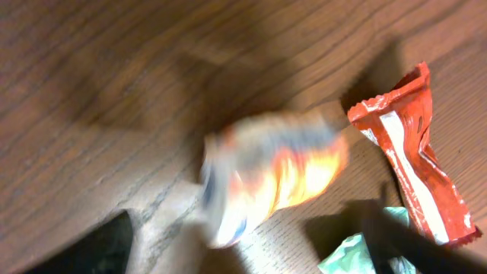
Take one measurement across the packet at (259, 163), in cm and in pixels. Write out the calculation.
Actual span ≈ 5.6 cm
Edges: (236, 123), (285, 207)
Span in the image = √((285 − 236)² + (207 − 123)²) = 97 px
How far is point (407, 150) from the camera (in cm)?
16.4
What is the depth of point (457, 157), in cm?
21.2
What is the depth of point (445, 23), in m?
0.17
